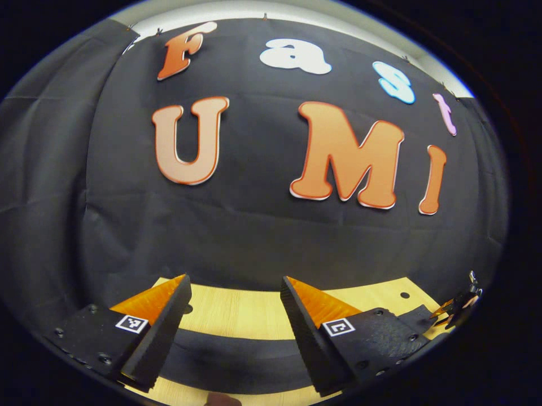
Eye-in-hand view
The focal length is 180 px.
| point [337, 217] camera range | 445 mm |
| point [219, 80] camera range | 368 mm |
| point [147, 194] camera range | 440 mm |
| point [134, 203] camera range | 443 mm |
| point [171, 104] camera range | 384 mm |
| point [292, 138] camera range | 404 mm |
